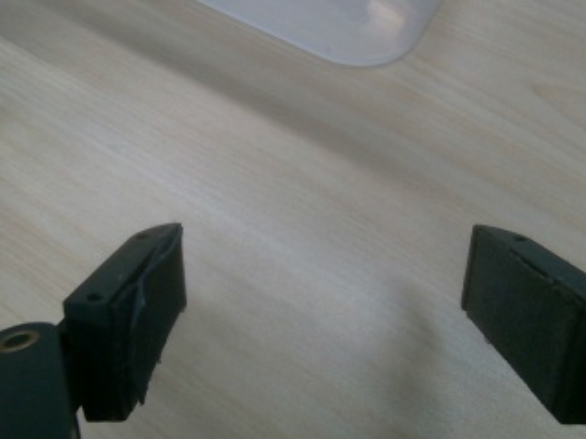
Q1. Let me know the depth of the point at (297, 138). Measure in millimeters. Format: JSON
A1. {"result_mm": 139}

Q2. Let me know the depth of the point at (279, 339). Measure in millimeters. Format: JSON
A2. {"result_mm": 112}

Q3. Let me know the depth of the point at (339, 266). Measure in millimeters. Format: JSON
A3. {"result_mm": 122}

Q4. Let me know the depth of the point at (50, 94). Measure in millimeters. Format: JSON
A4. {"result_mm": 138}

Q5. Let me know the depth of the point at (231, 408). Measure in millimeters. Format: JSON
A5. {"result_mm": 103}

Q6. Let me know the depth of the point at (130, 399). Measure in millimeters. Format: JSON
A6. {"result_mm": 65}

